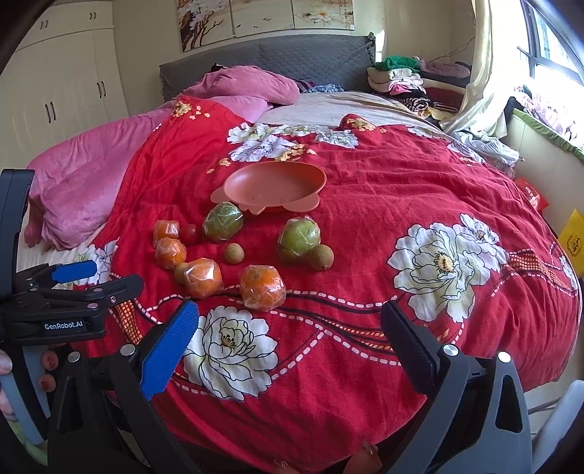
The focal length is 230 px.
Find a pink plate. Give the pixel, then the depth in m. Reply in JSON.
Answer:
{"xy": [274, 182], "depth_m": 0.359}

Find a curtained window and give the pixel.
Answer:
(548,39)

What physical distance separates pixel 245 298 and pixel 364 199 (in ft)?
0.662

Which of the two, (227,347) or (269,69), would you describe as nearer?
(227,347)

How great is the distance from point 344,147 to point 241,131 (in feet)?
1.084

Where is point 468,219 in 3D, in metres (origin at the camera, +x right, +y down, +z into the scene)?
(0.249, -0.029, 0.237)

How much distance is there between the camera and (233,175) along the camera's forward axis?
1.166ft

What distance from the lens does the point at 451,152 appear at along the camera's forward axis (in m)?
0.416

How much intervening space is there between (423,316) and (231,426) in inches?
7.56

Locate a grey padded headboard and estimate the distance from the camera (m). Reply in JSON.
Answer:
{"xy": [302, 61], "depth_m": 1.572}

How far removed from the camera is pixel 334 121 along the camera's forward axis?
71.4 cm

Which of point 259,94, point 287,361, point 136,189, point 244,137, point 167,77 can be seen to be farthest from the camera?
point 167,77

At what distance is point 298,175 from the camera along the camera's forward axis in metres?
0.358

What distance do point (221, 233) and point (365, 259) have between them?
0.567 feet

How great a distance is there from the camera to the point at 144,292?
21.4 cm

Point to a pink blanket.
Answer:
(84,182)

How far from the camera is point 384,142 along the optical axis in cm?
47.5

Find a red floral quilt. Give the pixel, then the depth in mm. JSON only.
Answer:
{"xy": [401, 204], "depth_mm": 267}

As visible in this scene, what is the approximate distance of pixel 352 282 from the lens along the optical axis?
8.09 inches

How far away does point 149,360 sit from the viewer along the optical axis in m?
0.063

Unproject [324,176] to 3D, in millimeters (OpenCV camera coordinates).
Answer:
(51, -93, 315)

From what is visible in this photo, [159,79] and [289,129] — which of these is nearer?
[289,129]

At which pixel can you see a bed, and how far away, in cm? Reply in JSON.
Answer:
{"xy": [365, 226], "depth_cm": 24.8}
